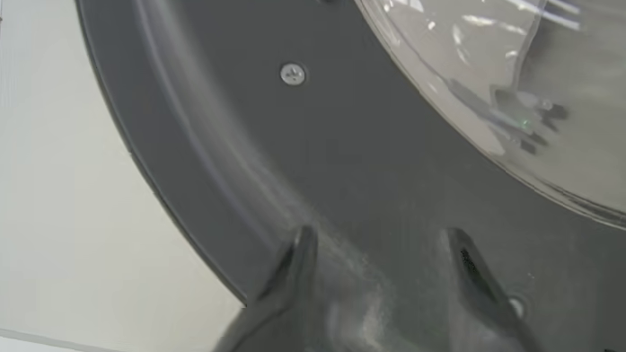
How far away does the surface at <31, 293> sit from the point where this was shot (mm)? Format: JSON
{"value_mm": 1212}
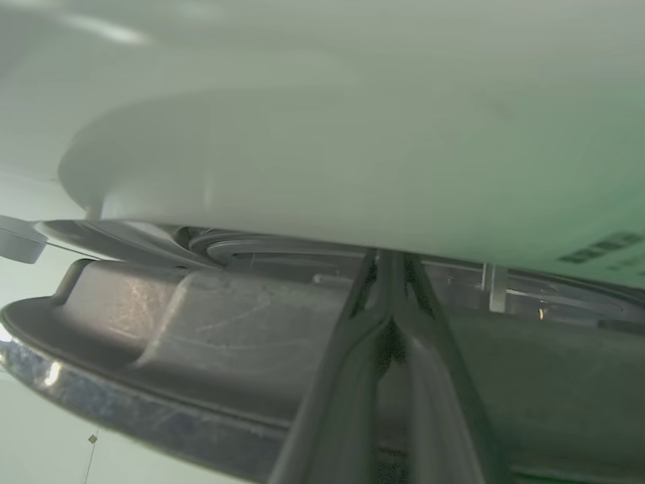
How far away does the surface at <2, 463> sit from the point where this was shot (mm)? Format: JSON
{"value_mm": 1068}
